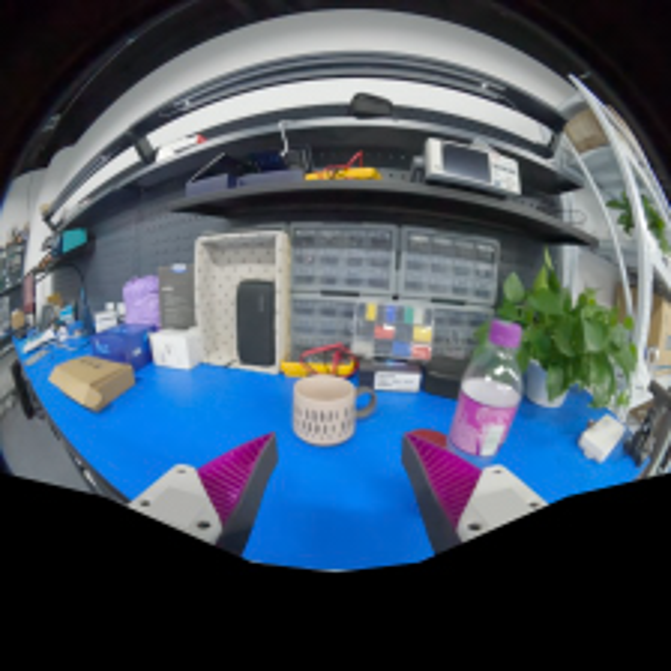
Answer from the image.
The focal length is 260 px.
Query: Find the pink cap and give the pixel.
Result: column 504, row 334
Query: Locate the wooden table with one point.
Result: not in this picture
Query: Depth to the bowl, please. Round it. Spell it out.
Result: bowl not visible
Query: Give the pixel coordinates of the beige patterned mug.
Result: column 325, row 408
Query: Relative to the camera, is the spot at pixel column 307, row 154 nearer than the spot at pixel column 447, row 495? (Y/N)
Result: N
